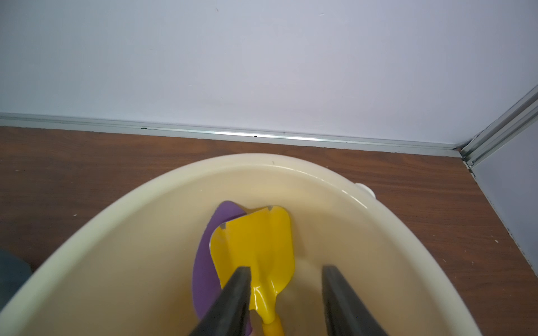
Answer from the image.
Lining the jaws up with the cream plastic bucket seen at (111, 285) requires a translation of one hundred two millimetres to the left and twenty-two millimetres down.
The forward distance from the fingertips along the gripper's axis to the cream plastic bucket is nine millimetres.
